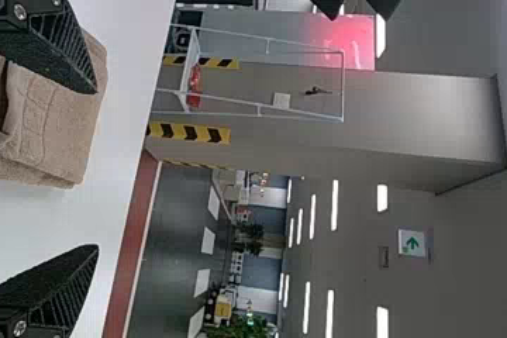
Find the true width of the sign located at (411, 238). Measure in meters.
0.224 meters
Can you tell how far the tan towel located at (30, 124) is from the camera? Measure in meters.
0.300 meters
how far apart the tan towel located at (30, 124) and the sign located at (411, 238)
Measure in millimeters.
3311 millimeters
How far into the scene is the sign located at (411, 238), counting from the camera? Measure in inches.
112.0 inches
